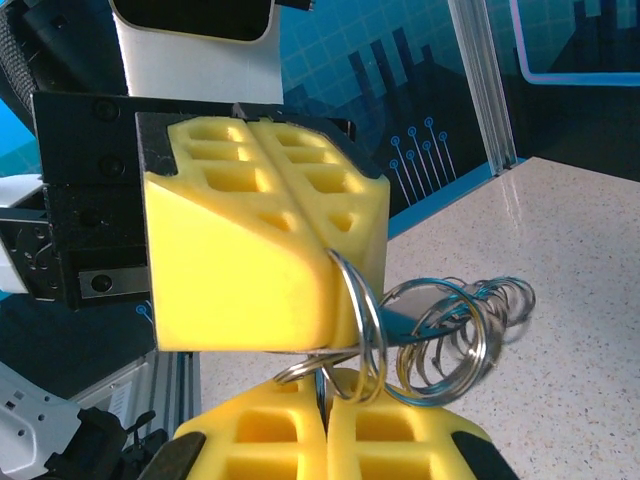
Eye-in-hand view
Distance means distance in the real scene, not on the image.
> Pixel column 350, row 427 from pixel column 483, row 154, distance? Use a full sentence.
The distance of pixel column 350, row 427 from pixel column 483, row 154 is about 0.821 meters.
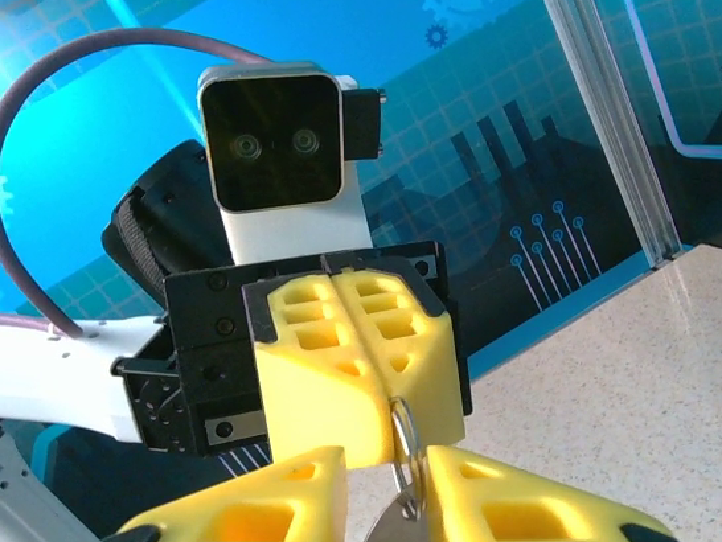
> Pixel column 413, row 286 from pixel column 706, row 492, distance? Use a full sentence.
The distance of pixel column 413, row 286 from pixel column 706, row 492 is about 0.426 meters.
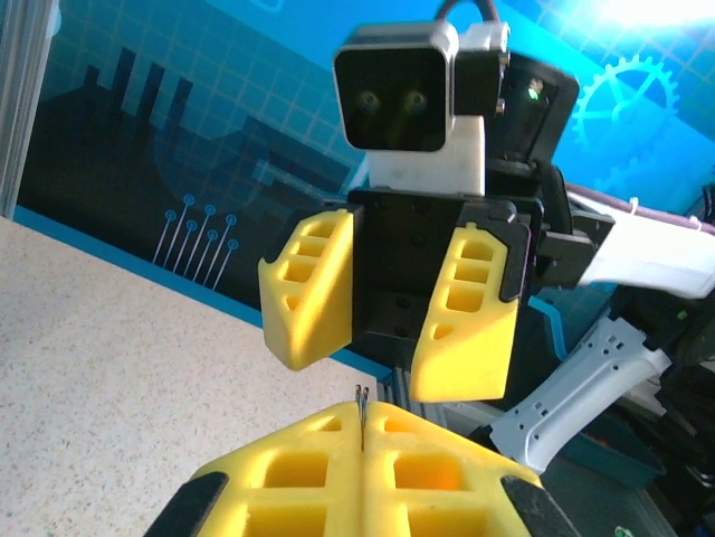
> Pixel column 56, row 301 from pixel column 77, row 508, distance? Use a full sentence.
The distance of pixel column 56, row 301 from pixel column 77, row 508 is about 0.289 meters.
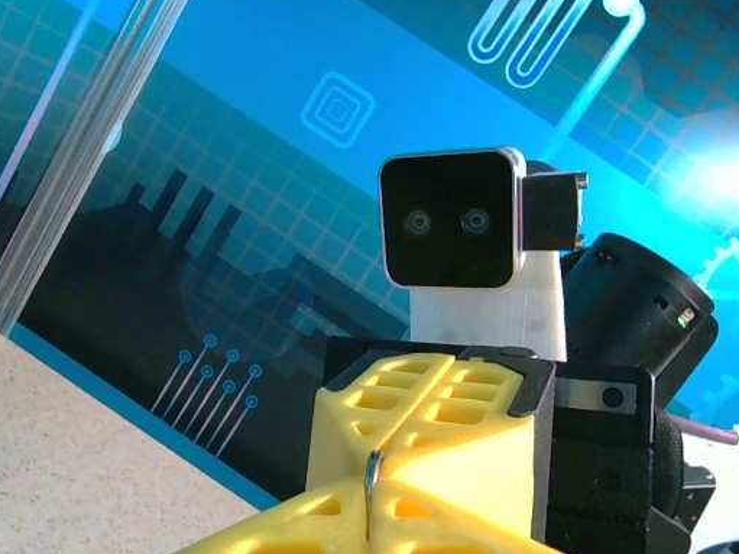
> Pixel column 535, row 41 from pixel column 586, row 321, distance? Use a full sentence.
The distance of pixel column 535, row 41 from pixel column 586, row 321 is about 0.545 meters.
